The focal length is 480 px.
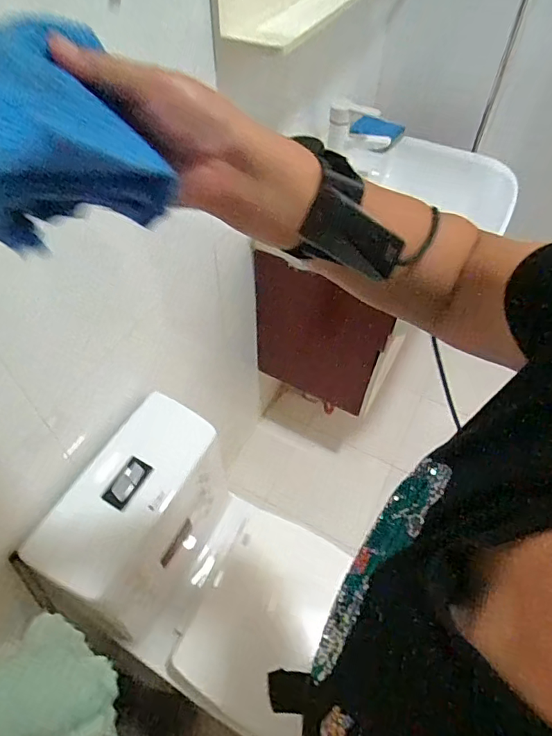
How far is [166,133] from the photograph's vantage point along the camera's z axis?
0.841ft

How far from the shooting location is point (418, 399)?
1774 millimetres

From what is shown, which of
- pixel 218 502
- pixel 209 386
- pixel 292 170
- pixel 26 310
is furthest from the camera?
pixel 209 386

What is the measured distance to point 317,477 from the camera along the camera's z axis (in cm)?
175.2

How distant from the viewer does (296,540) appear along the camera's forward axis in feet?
3.392

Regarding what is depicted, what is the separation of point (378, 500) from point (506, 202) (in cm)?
104.2

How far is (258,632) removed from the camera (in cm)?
94.8

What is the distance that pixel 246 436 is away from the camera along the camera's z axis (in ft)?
5.664

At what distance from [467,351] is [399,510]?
146 millimetres

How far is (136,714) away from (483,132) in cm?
181.9

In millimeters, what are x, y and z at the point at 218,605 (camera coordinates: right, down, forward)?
(-114, 457, 958)

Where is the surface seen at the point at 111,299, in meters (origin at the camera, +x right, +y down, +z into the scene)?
(-0.506, -0.212, 1.450)

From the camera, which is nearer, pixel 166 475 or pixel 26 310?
pixel 166 475

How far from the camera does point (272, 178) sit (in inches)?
11.25

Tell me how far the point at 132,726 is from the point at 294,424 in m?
0.969

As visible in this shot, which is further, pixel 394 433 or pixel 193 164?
pixel 394 433

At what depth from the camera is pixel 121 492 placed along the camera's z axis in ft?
2.602

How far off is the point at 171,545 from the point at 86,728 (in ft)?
1.664

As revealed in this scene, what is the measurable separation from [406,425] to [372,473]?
21.0 cm

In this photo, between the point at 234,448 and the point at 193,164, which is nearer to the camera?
the point at 193,164

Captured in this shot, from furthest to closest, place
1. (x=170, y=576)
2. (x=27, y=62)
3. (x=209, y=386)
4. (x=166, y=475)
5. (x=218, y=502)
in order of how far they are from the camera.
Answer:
(x=209, y=386) → (x=218, y=502) → (x=170, y=576) → (x=166, y=475) → (x=27, y=62)

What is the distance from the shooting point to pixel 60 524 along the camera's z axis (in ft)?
2.469

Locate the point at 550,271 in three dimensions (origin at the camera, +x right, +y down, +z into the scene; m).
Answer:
(0.158, -0.056, 0.285)
